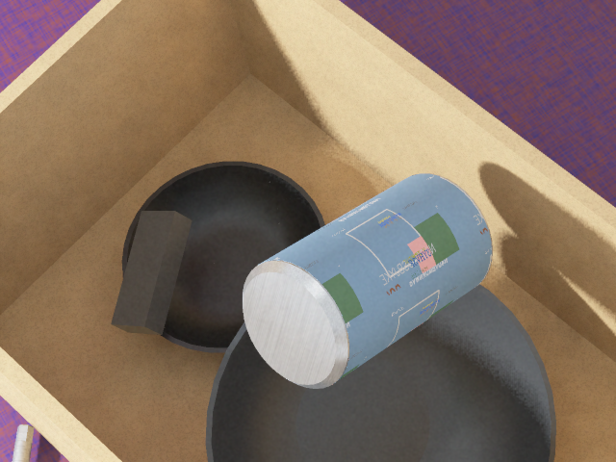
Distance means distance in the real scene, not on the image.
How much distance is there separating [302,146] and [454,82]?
0.103 meters

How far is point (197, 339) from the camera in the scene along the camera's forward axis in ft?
3.244

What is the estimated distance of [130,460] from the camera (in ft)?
3.217

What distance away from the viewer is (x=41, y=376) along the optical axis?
1.008 meters

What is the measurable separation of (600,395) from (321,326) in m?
0.248

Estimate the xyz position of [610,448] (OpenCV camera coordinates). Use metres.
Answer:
(0.169, 0.121, 0.953)

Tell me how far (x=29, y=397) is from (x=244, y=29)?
297mm

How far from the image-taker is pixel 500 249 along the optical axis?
3.197 ft

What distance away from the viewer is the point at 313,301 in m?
0.780

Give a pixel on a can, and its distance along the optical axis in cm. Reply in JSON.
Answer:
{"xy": [366, 279], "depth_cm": 79.3}

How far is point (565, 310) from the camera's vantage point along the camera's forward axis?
97.0 centimetres

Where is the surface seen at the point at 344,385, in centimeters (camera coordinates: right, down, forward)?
(2.0, 8.6, 94.7)

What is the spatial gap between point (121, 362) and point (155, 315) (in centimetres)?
5.6

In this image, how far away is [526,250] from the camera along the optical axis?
944 millimetres

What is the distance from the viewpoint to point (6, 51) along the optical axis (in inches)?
43.64

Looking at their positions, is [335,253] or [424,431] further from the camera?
[424,431]

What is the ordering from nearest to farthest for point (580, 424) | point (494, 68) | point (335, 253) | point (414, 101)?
point (335, 253)
point (414, 101)
point (580, 424)
point (494, 68)

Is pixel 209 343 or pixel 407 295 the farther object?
pixel 209 343
